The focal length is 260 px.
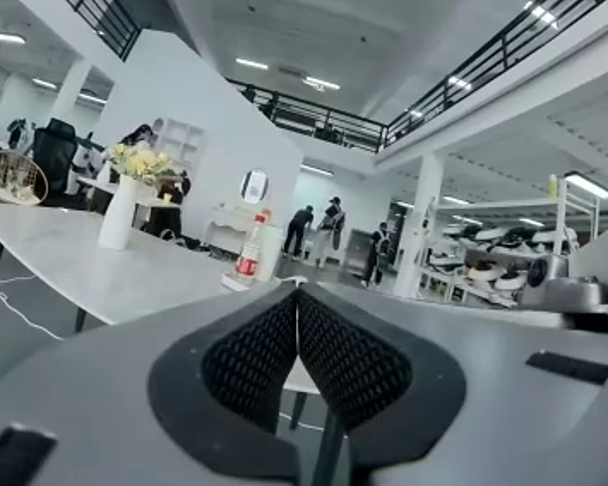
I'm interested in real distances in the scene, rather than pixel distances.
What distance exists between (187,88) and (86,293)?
14.745 feet

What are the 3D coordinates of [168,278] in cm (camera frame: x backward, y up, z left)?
(-72.1, -11.7, 38.5)

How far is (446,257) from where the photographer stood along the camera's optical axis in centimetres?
319.6

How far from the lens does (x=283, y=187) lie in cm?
413.0

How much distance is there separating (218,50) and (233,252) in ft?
23.283

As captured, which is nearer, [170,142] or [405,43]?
[170,142]

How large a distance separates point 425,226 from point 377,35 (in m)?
5.299

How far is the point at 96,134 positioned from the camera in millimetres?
3499

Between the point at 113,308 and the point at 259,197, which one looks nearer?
the point at 113,308

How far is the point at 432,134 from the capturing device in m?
3.263

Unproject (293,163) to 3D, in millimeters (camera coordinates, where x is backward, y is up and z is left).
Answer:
(-4108, 1295, 168)

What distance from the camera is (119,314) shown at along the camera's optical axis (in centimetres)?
44.4

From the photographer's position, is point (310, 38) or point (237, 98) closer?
point (237, 98)

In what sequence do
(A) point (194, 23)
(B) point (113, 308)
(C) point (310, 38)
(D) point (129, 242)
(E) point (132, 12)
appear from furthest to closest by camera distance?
(C) point (310, 38) → (A) point (194, 23) → (E) point (132, 12) → (D) point (129, 242) → (B) point (113, 308)

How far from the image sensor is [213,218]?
12.883 ft

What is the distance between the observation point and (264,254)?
35.40 inches

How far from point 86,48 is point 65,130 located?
7.260ft

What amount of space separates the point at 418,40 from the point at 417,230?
178.60 inches

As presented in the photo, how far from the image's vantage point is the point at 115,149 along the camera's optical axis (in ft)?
2.226

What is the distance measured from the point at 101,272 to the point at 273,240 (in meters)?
0.523

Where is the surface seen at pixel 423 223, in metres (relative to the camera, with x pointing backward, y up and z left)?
(-3.424, 0.207, -1.637)

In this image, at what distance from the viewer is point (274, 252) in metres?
0.930

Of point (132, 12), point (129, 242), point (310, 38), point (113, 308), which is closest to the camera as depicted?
point (113, 308)
